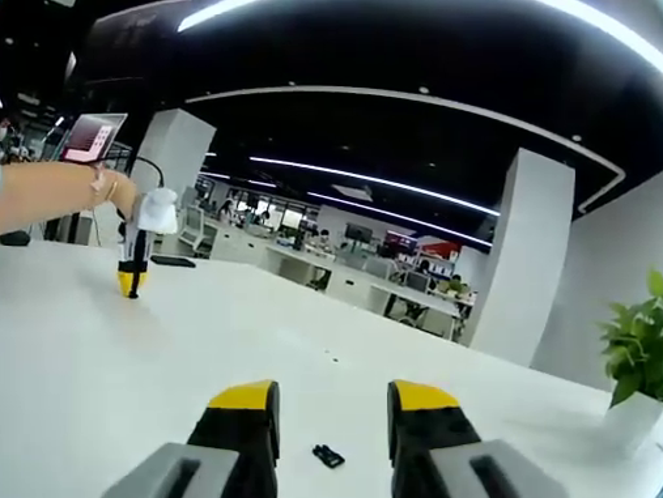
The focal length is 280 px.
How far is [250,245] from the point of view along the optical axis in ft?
9.244

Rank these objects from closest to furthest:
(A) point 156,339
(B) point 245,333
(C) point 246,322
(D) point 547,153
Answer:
(A) point 156,339
(B) point 245,333
(C) point 246,322
(D) point 547,153

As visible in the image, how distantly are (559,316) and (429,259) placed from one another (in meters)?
2.296

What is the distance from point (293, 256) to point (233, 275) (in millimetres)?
1987

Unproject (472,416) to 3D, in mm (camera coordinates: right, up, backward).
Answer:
(249, -290, -375)

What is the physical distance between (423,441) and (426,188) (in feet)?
14.388

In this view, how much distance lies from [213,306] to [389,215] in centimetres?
411.8

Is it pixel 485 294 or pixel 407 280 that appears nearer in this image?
pixel 485 294

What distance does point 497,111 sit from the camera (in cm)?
187.2

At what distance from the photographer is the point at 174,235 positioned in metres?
3.279

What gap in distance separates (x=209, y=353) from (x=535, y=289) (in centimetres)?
248.2

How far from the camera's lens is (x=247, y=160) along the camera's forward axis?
4644 millimetres

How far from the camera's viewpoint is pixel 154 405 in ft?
0.658

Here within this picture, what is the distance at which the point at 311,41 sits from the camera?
74.96 inches

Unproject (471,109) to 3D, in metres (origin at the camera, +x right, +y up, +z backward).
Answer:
(1.195, 1.226, -1.957)

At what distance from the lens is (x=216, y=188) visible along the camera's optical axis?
477.3cm

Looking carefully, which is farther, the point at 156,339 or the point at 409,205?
the point at 409,205

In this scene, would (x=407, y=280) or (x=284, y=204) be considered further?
(x=284, y=204)

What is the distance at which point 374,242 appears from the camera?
4.458m

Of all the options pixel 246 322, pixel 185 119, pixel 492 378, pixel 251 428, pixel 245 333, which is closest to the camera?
pixel 251 428

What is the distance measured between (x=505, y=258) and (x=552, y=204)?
697mm

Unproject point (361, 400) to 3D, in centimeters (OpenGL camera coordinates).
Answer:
(4.4, -22.1, -36.2)

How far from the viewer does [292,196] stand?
14.458 feet
